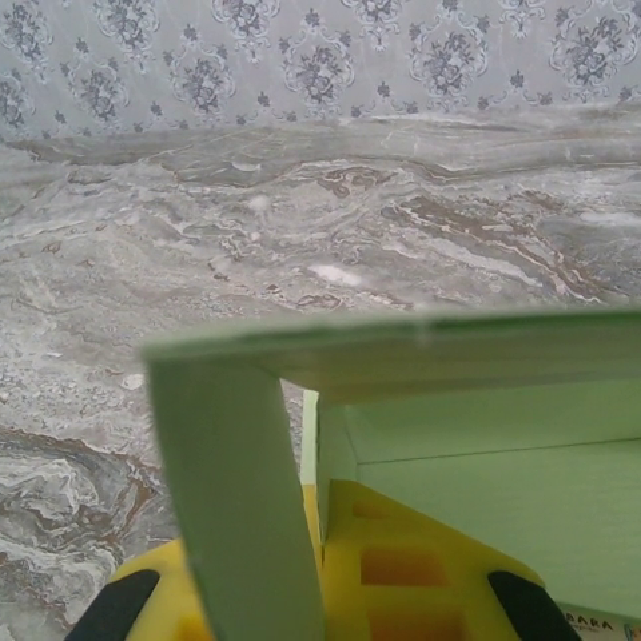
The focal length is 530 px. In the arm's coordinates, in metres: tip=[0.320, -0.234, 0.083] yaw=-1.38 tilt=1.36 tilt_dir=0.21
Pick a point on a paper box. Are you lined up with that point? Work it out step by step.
Paper box: pixel (510, 454)
Spot straight below the gripper: below the picture
Offset right in the picture ≈ 0.053 m
Offset up in the picture ≈ 0.050 m
Picture right, in the arm's axes = (cos(yaw), sin(yaw)) = (cos(-1.38), sin(-1.38)) = (0.190, -0.982)
Picture up, in the arm's axes = (-sin(yaw), cos(yaw)) = (0.982, 0.190)
Move = offset right × picture right + offset up × picture up = 0.053 × (0.190, -0.982) + 0.050 × (0.982, 0.190) = (0.059, -0.043) m
New position = tip + move = (0.320, -0.234) + (0.059, -0.043) = (0.379, -0.277) m
Length of the move = √(0.059² + (-0.043)²) = 0.073 m
Lined up (within 0.02 m)? 0.073 ≥ 0.02, so no
